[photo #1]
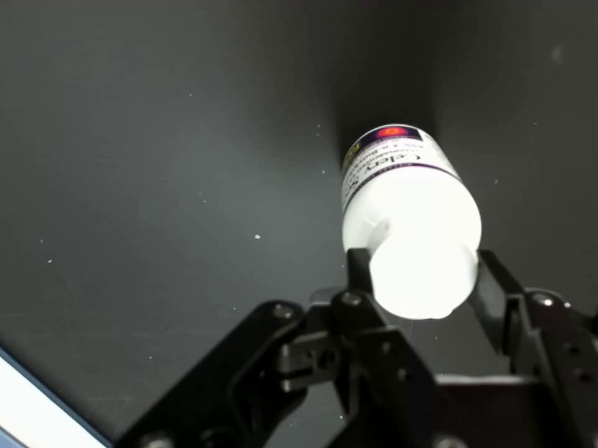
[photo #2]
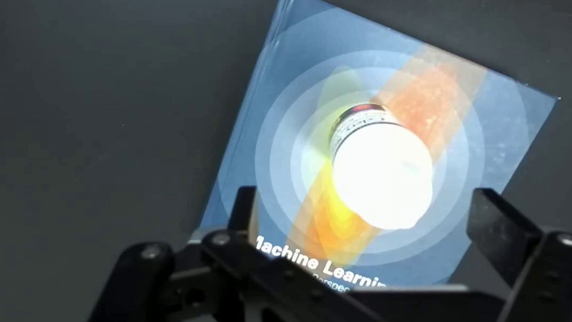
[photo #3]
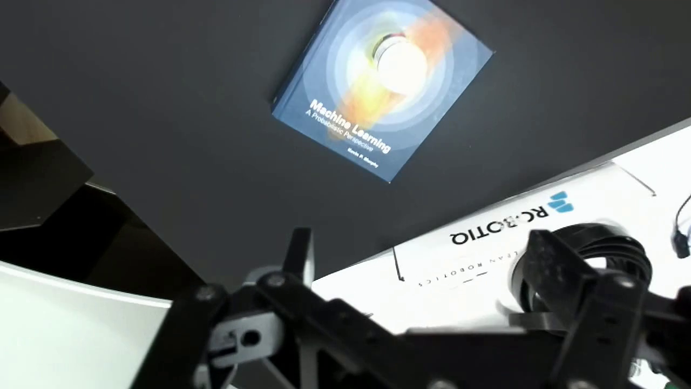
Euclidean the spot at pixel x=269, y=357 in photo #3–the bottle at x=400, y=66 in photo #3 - 38.7 cm.
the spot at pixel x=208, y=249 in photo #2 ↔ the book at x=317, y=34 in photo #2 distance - 20.0 cm.
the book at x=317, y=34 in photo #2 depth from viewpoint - 27.0 cm.
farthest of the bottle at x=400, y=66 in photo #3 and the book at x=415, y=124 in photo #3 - The book.
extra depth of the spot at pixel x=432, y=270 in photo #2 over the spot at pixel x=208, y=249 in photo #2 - 21.4 cm.
